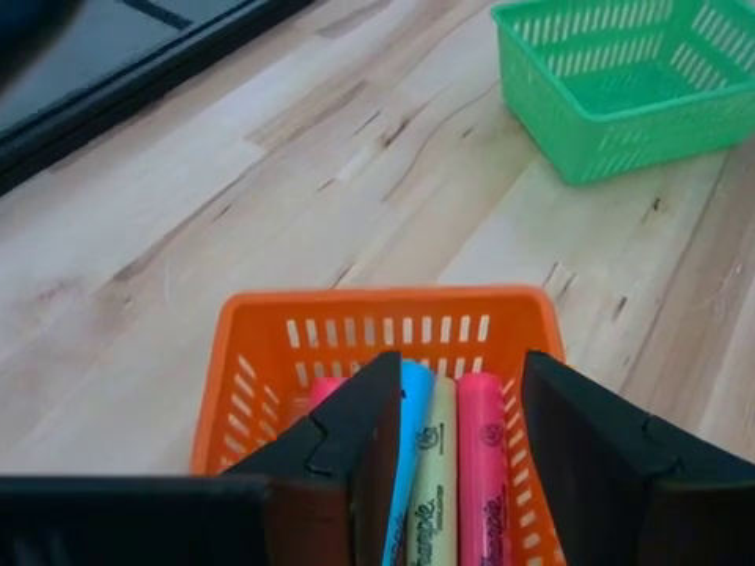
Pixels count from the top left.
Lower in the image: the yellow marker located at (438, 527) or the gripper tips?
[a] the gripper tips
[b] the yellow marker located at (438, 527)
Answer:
b
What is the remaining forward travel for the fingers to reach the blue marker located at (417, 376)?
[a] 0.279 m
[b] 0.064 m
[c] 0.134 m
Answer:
b
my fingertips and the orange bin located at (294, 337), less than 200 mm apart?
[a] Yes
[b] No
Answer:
a
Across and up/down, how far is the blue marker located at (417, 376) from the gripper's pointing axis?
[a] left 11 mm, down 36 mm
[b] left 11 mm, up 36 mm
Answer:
a
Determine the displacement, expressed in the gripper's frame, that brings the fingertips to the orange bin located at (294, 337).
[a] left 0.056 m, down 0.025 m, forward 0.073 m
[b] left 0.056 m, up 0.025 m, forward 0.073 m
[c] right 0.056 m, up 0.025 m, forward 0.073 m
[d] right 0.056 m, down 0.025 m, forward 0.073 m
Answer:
a
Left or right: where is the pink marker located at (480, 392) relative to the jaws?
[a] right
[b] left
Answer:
a
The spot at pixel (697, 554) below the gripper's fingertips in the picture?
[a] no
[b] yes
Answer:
b
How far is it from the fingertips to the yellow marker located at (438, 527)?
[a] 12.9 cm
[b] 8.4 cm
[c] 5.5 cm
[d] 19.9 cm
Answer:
b
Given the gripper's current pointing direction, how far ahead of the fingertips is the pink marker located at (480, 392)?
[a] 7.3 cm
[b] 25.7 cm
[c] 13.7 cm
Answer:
a
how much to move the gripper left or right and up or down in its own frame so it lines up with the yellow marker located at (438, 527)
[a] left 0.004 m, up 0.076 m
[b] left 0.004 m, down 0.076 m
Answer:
b
